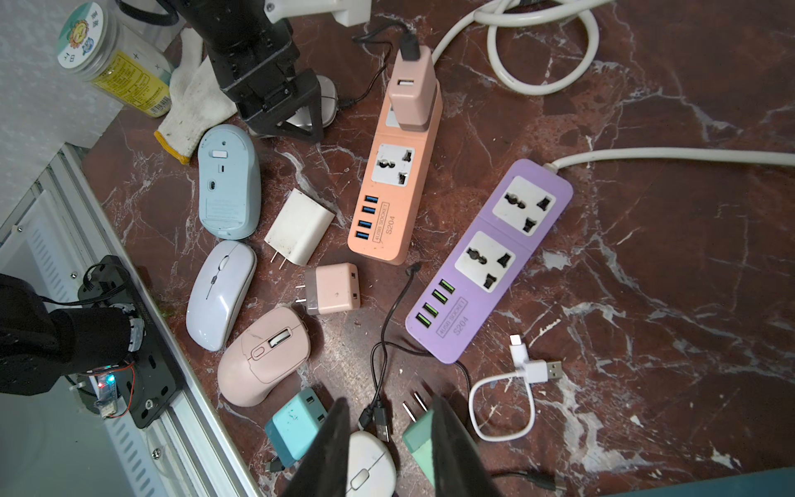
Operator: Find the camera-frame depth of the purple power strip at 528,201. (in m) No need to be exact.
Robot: 0.21
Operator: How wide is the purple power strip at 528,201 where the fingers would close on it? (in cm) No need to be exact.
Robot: 5
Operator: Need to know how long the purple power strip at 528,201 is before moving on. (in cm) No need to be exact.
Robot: 16
